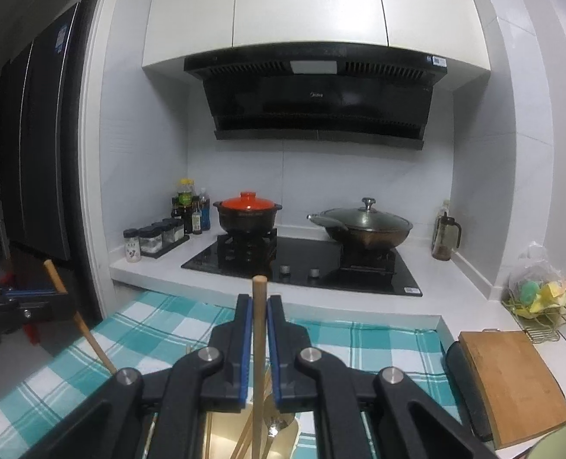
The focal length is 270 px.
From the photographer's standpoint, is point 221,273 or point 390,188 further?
point 390,188

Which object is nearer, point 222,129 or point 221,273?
point 221,273

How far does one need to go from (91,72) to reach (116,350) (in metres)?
0.794

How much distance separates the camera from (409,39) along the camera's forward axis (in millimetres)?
599

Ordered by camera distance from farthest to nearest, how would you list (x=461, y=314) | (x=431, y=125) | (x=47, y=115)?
(x=431, y=125)
(x=47, y=115)
(x=461, y=314)

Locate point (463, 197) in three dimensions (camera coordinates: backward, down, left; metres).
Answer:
(-0.898, -0.131, -0.743)

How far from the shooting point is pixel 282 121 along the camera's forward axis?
1003 mm

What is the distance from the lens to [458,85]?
81.1cm

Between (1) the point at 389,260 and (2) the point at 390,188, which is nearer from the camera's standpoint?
(1) the point at 389,260

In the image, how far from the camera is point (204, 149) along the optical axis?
1.206m

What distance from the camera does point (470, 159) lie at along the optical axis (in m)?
0.825

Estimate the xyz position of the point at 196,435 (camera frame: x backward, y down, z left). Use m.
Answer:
(-0.046, 0.048, 0.019)

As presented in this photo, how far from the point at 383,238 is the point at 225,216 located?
52.8 centimetres

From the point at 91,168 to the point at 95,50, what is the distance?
15.50 inches

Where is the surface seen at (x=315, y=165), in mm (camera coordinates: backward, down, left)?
(-1131, -279, -144)

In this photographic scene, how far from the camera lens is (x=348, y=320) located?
2.079 feet

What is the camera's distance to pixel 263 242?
932 mm

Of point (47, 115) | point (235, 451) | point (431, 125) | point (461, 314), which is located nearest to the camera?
point (235, 451)

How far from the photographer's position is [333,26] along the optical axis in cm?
63.4

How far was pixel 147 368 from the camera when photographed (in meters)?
0.440

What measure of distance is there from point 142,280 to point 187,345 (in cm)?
32.4

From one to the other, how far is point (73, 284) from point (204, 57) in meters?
0.956

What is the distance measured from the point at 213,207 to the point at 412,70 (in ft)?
3.428
